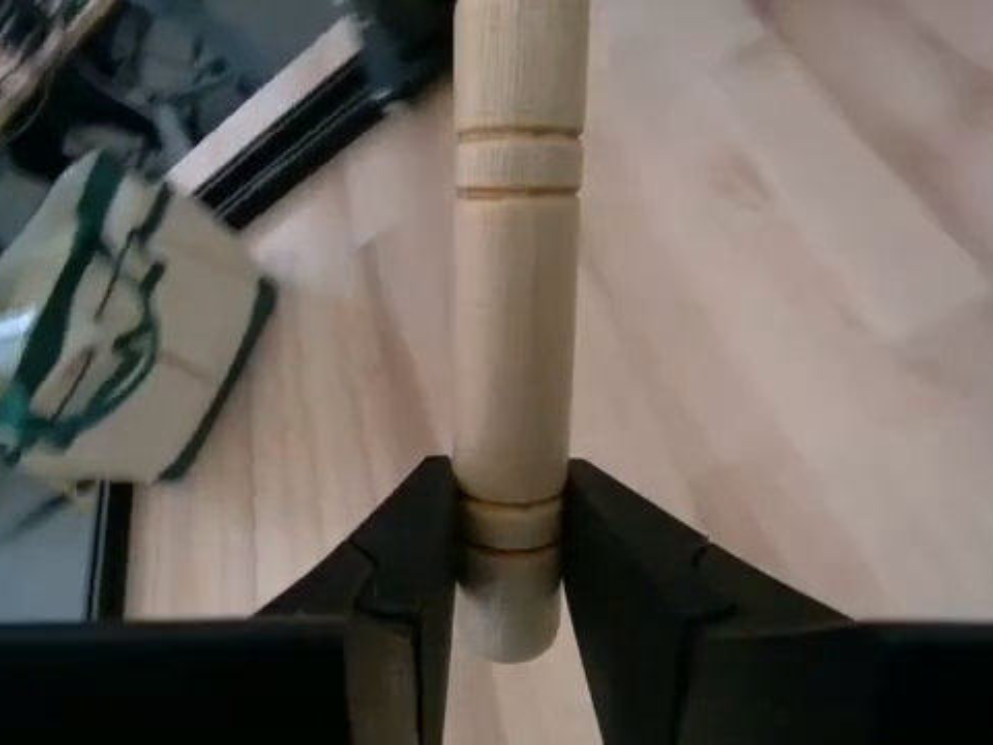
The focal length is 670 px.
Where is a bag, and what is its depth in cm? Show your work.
Pixel: (141, 282)
Edge pixels: (37, 474), (180, 196)
Apparent size = √((180 − 37)² + (474 − 196)²) = 313 px
Physical size ≈ 21.0 cm
Depth = focal length × physical size / apparent size = 670 × 21.0 / 313 = 45.0 cm
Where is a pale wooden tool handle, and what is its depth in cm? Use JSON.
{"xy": [522, 38], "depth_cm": 8.2}
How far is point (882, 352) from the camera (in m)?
0.26
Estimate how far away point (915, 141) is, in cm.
28.7
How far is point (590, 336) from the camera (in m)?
0.34
